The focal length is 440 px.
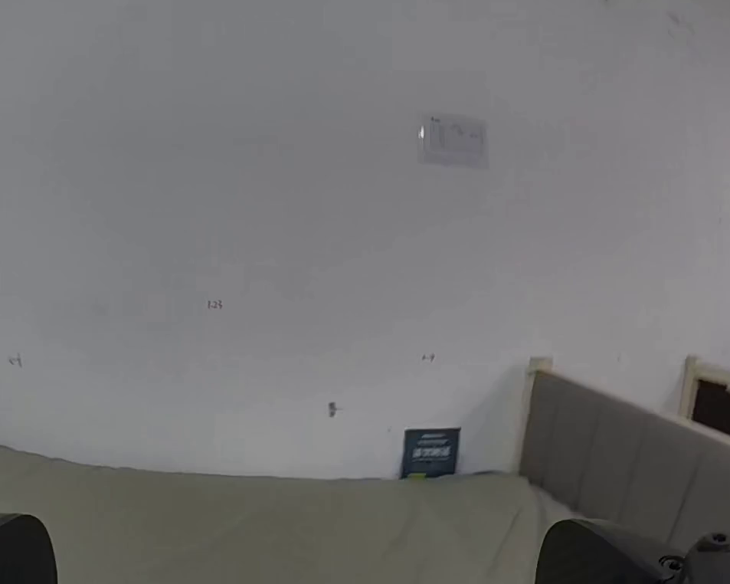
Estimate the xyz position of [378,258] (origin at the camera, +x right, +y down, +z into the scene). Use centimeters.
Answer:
(3.9, -9.2, 119.6)

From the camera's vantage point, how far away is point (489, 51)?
1244 mm

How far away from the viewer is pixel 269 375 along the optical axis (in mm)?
1147

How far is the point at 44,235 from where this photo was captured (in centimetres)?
101.9

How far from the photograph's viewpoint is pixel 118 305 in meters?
1.07

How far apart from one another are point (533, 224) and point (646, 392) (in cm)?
77.9

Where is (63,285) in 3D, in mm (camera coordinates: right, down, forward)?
(-849, -29, 1034)

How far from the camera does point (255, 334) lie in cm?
113.9

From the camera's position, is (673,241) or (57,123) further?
(673,241)

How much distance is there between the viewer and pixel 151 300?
1.08m

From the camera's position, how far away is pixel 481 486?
107.6 cm

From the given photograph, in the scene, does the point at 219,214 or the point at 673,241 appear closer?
the point at 219,214

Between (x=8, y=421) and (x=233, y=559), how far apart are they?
927 mm

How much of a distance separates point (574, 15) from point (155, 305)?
68.49 inches

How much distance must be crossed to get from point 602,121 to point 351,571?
60.18 inches

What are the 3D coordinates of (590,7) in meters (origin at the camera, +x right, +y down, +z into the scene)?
(0.903, -1.080, 1.318)

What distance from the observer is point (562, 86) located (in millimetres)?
1294

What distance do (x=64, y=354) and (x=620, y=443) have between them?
4.724ft

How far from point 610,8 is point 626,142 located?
1.918 feet

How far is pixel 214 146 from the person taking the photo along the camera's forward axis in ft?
3.63

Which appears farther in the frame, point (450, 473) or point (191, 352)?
point (450, 473)
